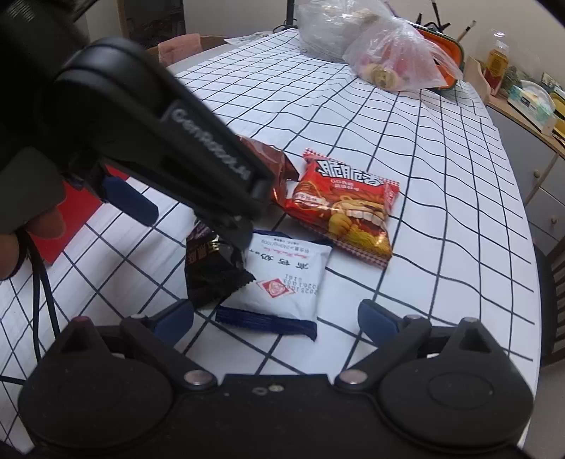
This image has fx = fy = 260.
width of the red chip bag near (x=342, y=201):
7.3 centimeters
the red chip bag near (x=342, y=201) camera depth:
19.0 centimeters
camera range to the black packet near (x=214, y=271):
16.0 centimeters
